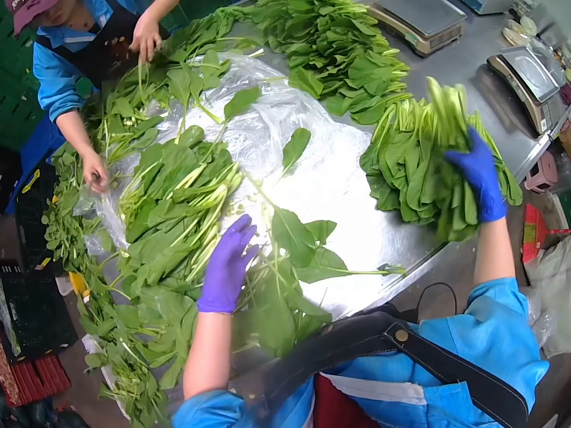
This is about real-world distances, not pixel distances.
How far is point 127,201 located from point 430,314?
4.117ft

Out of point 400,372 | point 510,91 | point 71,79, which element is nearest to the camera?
point 400,372

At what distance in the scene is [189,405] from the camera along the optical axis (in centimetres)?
27.5

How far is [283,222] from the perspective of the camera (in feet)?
1.855

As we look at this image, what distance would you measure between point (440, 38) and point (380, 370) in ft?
2.988

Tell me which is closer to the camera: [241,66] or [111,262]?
[111,262]

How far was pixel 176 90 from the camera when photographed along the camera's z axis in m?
0.661

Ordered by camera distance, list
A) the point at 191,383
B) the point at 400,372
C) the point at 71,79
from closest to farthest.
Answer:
the point at 400,372, the point at 191,383, the point at 71,79

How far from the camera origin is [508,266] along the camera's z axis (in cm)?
29.5

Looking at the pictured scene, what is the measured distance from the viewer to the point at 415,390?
145mm

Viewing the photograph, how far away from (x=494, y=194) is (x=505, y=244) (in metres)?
0.082

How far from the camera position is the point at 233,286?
1.277 ft

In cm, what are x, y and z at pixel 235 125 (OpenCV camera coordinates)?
(-12.8, -23.3, 65.0)

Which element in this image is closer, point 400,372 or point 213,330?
point 400,372

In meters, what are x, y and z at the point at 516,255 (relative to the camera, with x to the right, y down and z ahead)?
(1.258, 0.180, 0.987)

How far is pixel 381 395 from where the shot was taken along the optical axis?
6.19 inches

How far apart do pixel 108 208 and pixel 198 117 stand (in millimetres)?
365

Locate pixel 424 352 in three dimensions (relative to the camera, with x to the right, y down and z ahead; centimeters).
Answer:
(14.2, 13.4, 20.8)

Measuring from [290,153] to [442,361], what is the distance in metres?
0.522

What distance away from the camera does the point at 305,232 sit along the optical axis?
1.847 ft

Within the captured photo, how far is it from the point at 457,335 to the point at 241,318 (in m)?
0.473

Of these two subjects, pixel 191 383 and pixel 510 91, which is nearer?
pixel 191 383

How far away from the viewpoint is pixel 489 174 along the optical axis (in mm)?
307
